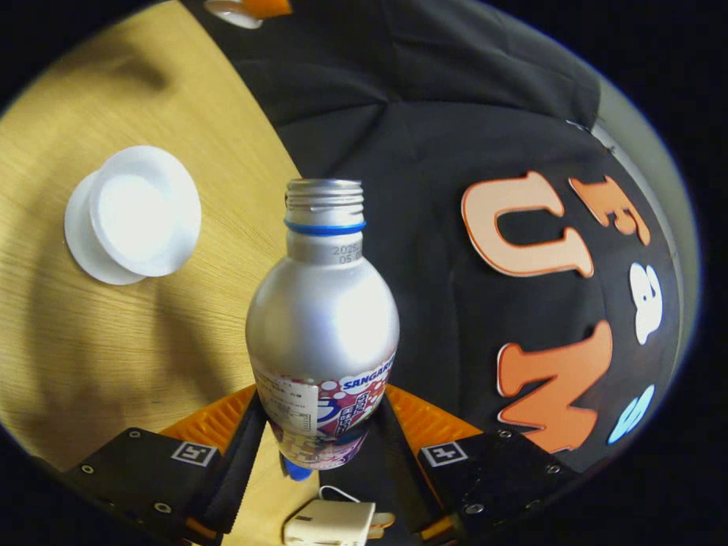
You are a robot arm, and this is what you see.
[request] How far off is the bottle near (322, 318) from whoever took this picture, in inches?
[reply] About 3.0 inches.
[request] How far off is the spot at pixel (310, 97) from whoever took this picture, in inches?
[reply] About 19.8 inches.
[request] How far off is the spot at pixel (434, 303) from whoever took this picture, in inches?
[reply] About 18.2 inches.
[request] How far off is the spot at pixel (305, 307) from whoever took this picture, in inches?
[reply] About 3.0 inches.
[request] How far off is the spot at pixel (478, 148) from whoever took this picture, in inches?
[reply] About 17.3 inches.
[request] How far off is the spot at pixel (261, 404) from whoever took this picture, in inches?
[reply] About 4.2 inches.
